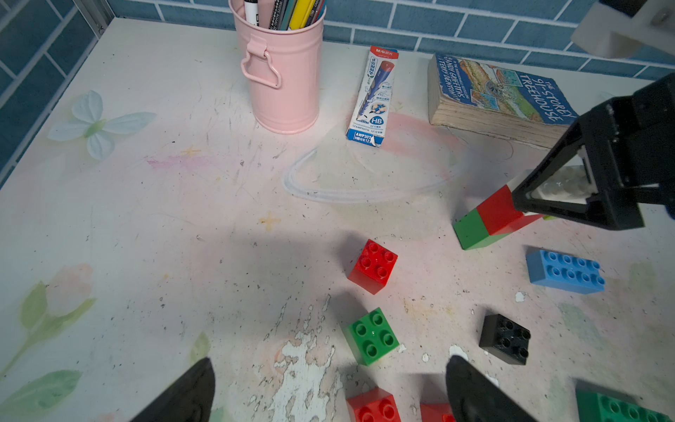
- From the camera's viewpoint, would 'go left of the blue brick located at (565, 271)' be a good hint for finding the green brick located at (371, 336)?
A: yes
B: no
- A
- If a robot asked for the leftmost of the blue brick located at (565, 271) and the green brick located at (371, 336) picked the blue brick located at (565, 271), did it make a mistake?
A: no
B: yes
- B
- Starting at the black brick located at (505, 338) and applying the offset to the red brick located at (373, 266) twice, on which side of the red brick located at (373, 266) do you land, left or right?
A: left
B: right
- A
